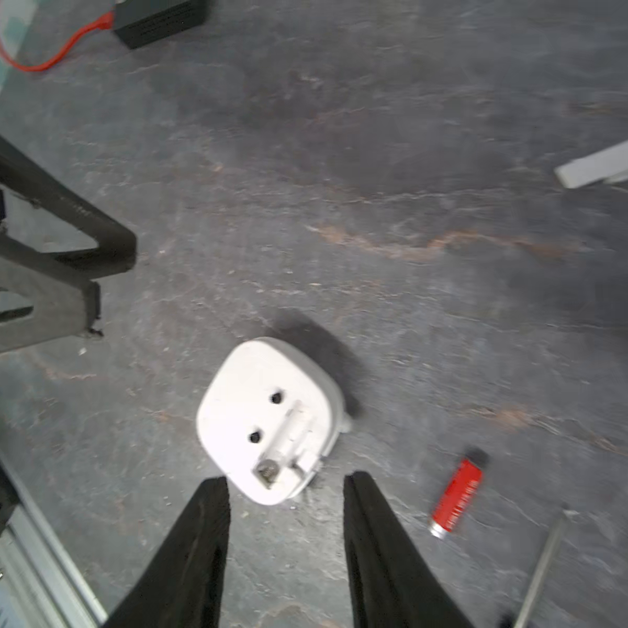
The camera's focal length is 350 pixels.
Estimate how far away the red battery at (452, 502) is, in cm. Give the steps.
Actual size ≈ 5.9 cm
Edge pixels: (434, 535), (483, 451)
Apparent size = √((483 − 434)² + (535 − 451)²) = 97 px
Depth = focal length × actual size / apparent size = 350 × 5.9 / 97 = 21.3 cm
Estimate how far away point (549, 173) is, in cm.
22.5
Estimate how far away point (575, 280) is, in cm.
21.4
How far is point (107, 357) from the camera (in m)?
0.348
